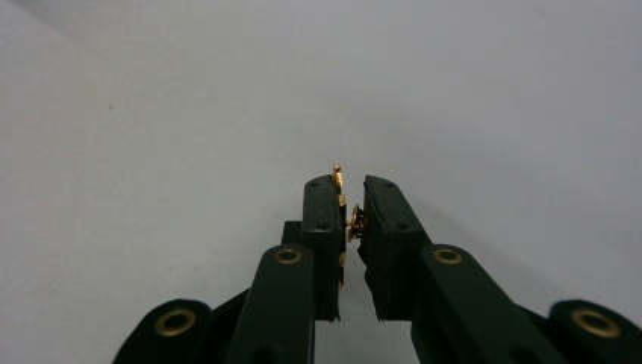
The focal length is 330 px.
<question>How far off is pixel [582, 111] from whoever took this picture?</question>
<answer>Around 16.5 centimeters.</answer>
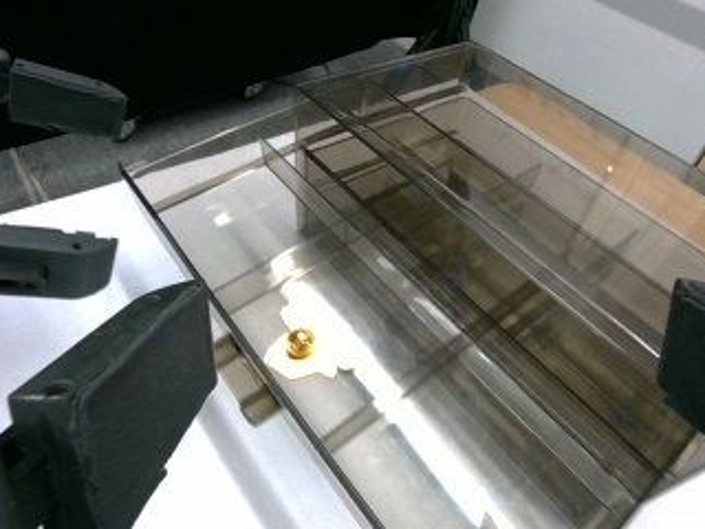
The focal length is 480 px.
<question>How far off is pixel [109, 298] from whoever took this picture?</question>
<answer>Around 28.4 centimeters.</answer>
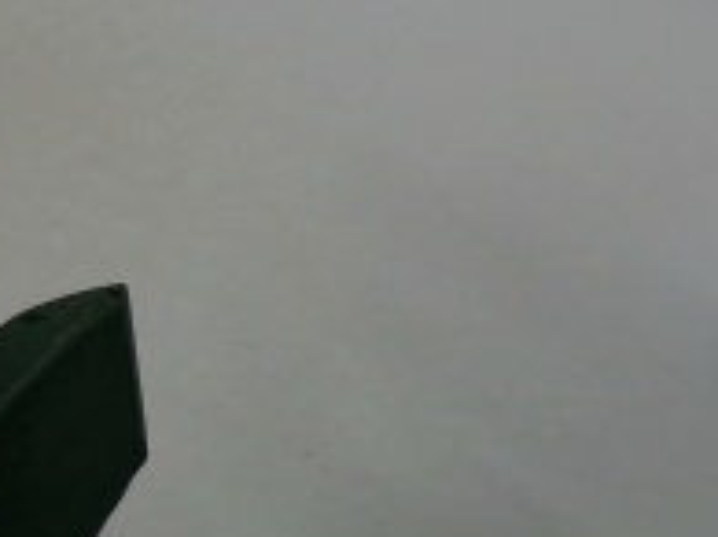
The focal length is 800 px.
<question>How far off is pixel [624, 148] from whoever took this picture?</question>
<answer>Around 19.4 centimeters.</answer>
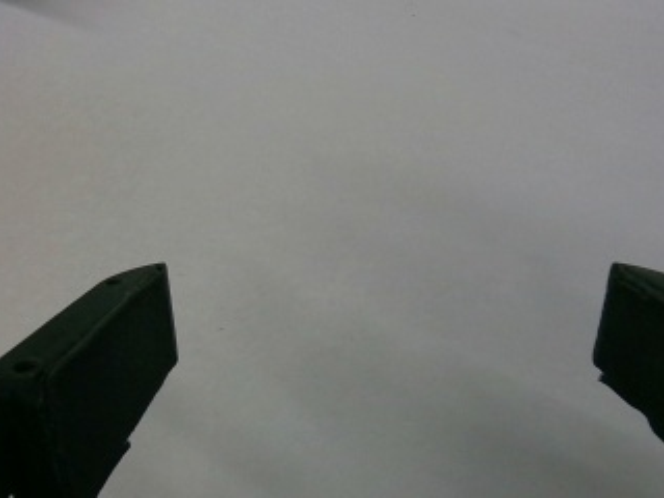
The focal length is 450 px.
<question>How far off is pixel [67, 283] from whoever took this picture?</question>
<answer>Around 14.8 centimeters.</answer>
